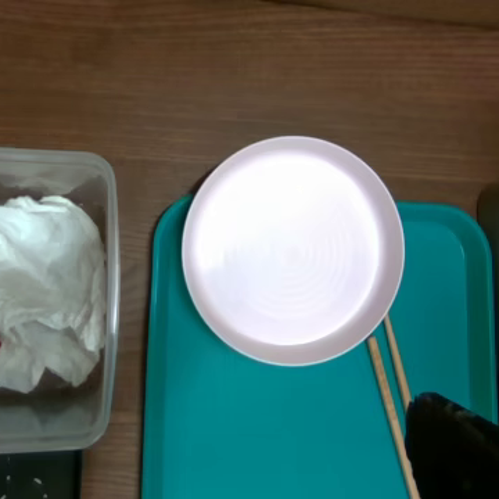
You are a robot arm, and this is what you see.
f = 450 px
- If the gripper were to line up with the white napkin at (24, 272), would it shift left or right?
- Left
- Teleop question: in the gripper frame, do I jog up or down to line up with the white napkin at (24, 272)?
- Down
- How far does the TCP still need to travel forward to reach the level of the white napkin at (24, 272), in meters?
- 0.231 meters
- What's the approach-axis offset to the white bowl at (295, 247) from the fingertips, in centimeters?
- 28.0 centimeters
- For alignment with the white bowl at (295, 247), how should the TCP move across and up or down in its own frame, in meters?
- 0.088 meters right, 0.096 meters down
